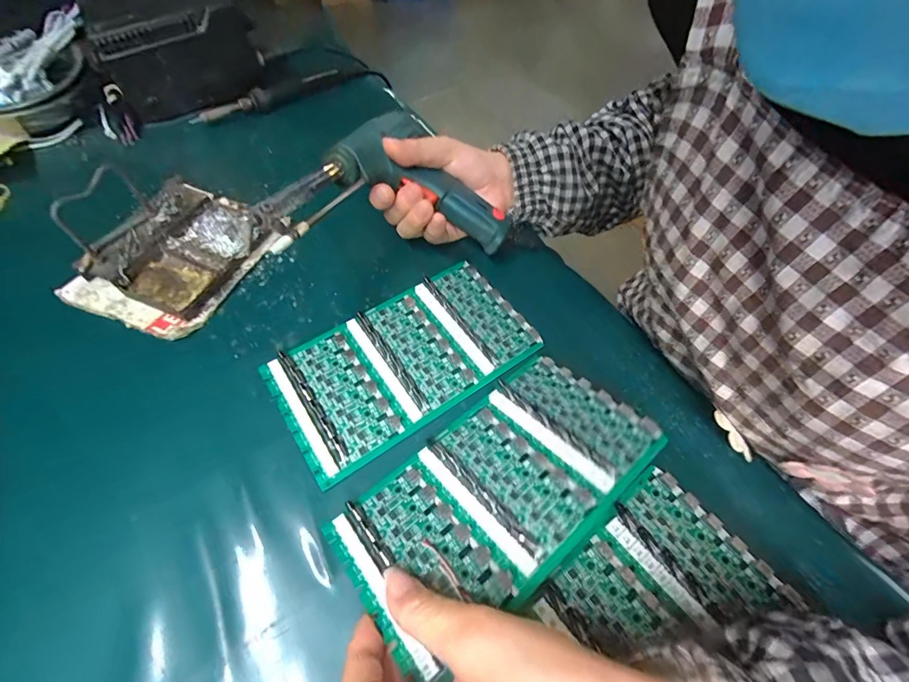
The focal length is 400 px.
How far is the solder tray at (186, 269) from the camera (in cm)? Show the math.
Edges: (55, 294), (289, 219)
True span across the line of sight: about 20.7 cm
Span in pixels = sqrt((289 - 55)^2 + (294 - 219)^2) = 246 px
Depth = focal length * true span / span in pixels = 400 * 20.7 / 246 = 33.7 cm
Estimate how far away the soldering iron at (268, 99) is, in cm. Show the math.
Edges: (196, 115), (360, 75)
True span across the line of sight: about 19.9 cm
Span in pixels = sqrt((360 - 196)^2 + (115 - 75)^2) = 169 px
Depth = focal length * true span / span in pixels = 400 * 19.9 / 169 = 47.1 cm
